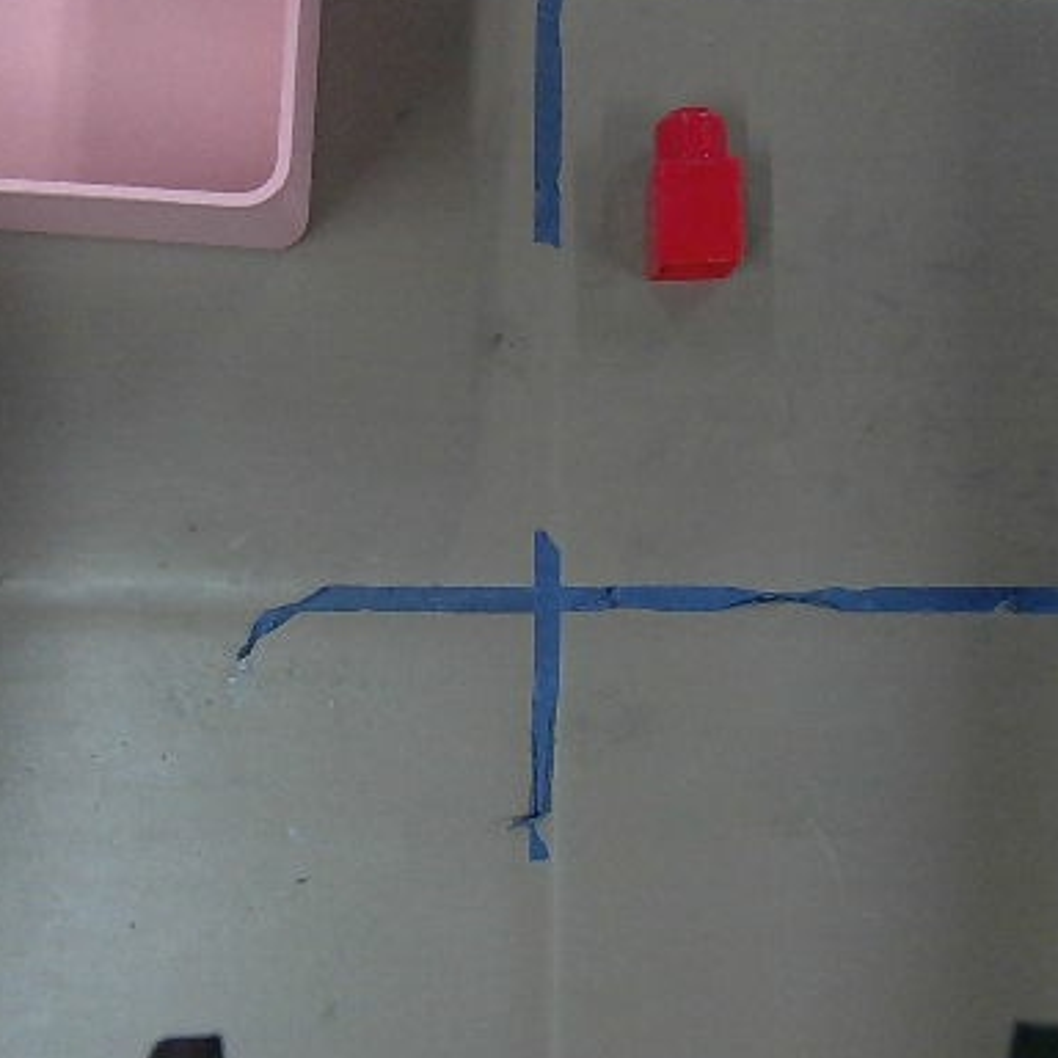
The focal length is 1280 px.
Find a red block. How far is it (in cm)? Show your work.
Location: (695, 177)
Edges: (697, 108), (697, 279)
Size in pixels = 279 - 108 = 171 px
Real size: about 6.2 cm
Depth = focal length * real size / size in pixels = 1280 * 6.2 / 171 = 46.4 cm
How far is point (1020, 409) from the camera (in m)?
0.49
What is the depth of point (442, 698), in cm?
49.5
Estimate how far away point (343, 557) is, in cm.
49.1
